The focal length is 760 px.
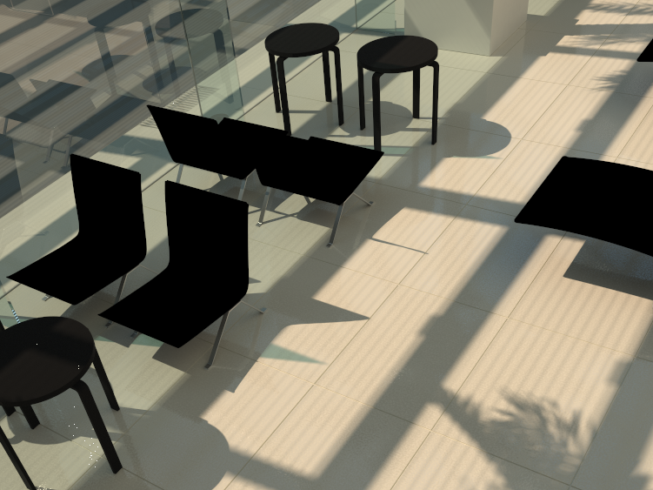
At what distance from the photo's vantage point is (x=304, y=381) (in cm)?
480

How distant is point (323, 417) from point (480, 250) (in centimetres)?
197

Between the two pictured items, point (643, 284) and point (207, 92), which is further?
point (207, 92)

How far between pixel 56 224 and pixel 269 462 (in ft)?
9.75

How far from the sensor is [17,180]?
572 centimetres

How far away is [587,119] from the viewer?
23.8 ft

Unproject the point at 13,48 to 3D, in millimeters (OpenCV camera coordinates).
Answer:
(-2181, -1348, 5485)

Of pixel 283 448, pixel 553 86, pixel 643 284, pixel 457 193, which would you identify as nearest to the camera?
pixel 283 448

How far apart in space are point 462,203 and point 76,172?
3010mm

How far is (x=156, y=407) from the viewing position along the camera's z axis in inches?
185

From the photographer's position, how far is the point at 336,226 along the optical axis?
19.7 ft

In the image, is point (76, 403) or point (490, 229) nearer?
point (76, 403)

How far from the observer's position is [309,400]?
465cm

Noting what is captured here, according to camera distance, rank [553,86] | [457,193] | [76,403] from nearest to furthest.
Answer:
[76,403] → [457,193] → [553,86]

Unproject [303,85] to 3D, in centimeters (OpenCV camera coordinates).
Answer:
(-25, -163, 837)

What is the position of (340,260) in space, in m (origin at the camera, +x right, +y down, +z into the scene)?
(0.10, 0.12, 5.83)

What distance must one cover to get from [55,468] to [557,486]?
9.55 feet

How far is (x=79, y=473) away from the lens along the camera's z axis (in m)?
4.30

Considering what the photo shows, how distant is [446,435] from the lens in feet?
14.3

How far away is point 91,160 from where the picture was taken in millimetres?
5580

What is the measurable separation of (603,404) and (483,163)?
112 inches

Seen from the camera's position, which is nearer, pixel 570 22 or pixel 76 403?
pixel 76 403

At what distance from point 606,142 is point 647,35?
2.29 m
